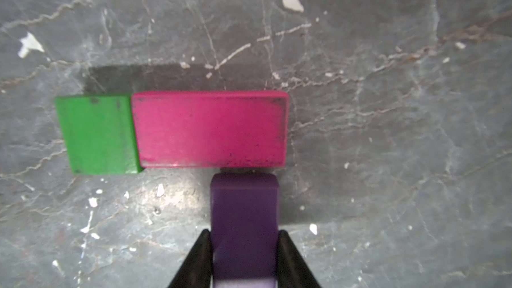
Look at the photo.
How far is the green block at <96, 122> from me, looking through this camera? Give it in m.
Maybe 0.074 metres.
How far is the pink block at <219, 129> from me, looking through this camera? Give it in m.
Maybe 0.075 metres.
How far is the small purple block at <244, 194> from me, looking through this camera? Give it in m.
Maybe 0.080 metres.
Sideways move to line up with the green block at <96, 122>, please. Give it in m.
Looks like 0.059 metres to the left.
